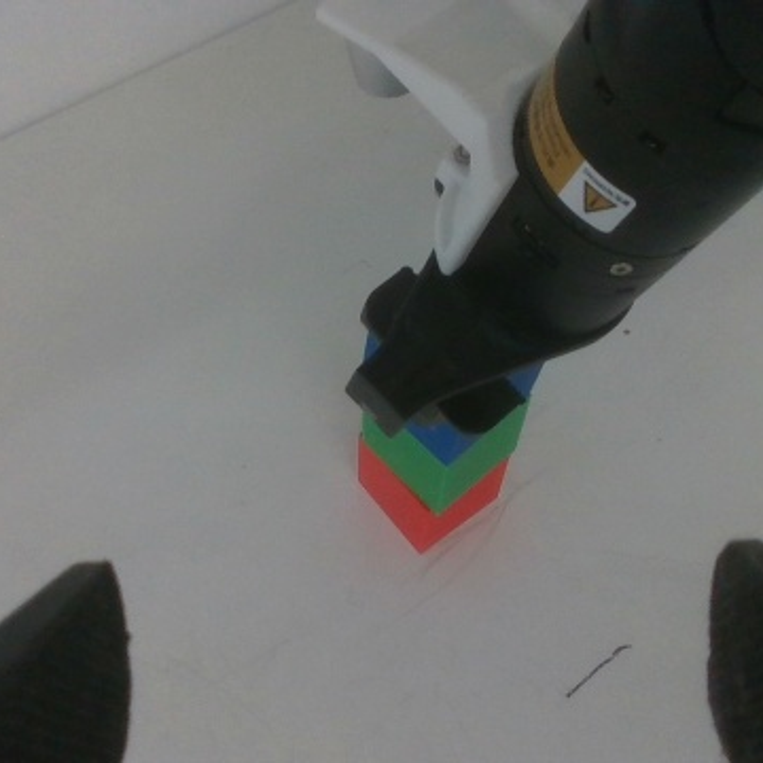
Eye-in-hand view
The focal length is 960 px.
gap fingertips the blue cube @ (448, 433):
0.264 m
